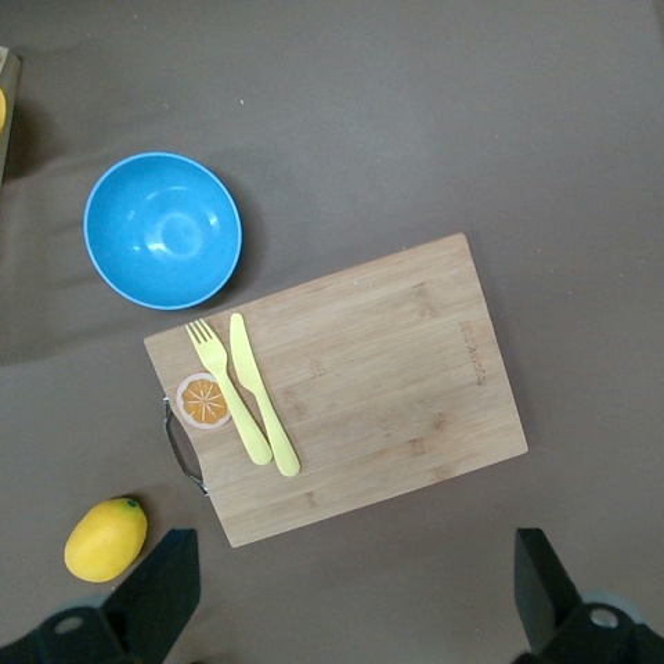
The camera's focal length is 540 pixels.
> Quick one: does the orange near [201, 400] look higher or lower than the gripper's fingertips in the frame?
Higher.
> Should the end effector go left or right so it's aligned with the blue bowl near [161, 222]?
Left.
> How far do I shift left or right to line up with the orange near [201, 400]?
Left: 17.8 centimetres.
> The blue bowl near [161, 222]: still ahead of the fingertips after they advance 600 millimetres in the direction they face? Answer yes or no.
No.
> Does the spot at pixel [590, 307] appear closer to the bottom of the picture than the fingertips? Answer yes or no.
No.
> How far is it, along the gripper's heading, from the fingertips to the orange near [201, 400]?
About 36.2 centimetres.
